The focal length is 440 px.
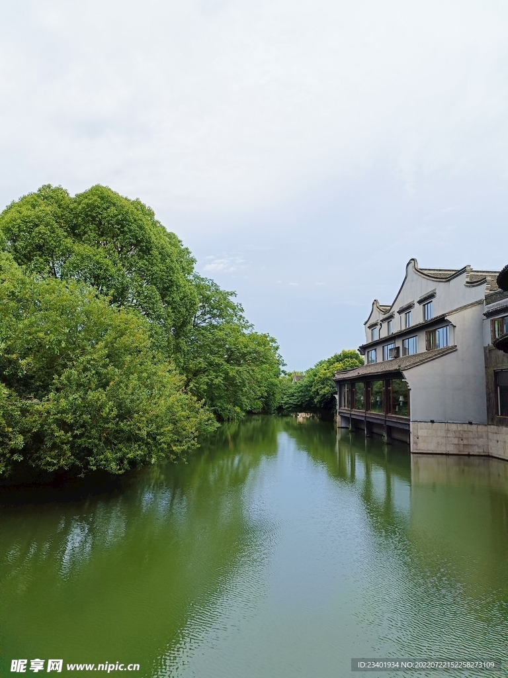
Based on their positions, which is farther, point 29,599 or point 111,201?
point 111,201

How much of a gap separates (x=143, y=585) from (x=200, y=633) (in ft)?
5.31

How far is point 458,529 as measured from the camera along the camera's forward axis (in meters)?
8.86

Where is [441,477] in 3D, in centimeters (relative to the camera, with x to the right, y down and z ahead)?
(589, 433, 1378)

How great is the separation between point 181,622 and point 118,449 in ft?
18.3

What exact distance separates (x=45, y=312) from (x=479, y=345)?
16.3 m

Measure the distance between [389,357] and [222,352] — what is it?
33.3 feet

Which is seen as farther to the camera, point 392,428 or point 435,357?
point 392,428

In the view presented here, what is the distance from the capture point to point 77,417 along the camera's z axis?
963 centimetres

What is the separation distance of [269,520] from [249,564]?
243cm

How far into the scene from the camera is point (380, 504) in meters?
10.9

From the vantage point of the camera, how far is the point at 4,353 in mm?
9680

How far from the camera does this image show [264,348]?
27.2 metres

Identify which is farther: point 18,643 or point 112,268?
point 112,268

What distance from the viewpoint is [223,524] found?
9.34 m

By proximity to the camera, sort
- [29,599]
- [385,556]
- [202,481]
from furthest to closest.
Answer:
[202,481] → [385,556] → [29,599]

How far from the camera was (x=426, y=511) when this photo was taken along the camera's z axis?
33.4ft

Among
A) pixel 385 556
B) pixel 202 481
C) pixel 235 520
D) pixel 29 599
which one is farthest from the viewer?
pixel 202 481

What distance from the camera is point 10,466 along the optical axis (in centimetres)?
976

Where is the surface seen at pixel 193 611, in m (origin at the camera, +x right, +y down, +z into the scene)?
(-0.79, 3.54, 5.70)

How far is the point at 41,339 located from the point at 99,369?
55.9 inches

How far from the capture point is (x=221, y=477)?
14.5 m

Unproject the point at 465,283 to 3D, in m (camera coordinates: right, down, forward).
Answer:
(9.10, -2.38, 18.88)
